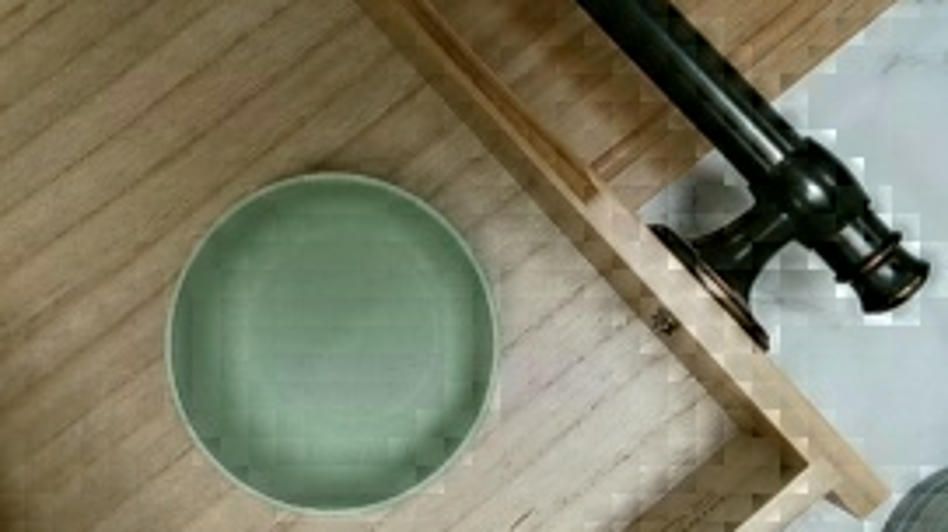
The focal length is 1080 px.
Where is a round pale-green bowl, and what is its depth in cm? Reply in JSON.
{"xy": [334, 344], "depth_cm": 40.7}
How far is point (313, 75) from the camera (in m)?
0.427
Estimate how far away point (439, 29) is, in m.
0.349
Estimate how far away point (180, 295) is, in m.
0.367
